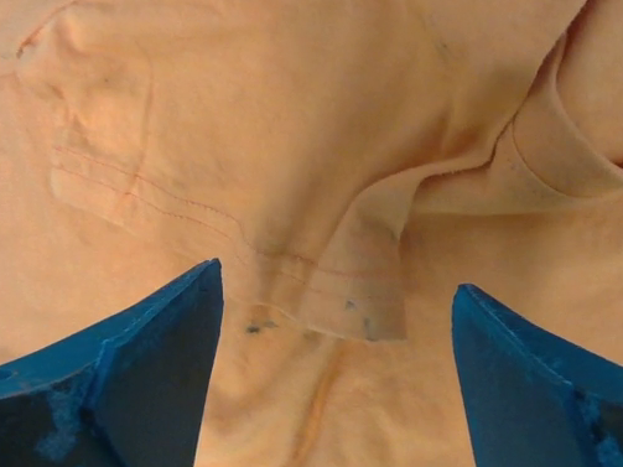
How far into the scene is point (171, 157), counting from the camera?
19.7 centimetres or so.
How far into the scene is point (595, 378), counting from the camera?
7.6 centimetres or so.
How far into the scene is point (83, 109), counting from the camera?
20.5 centimetres or so.
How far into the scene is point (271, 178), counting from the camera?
18.5 centimetres or so.
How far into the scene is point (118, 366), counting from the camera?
8.5 centimetres or so.
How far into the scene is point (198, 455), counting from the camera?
23.4 centimetres or so.
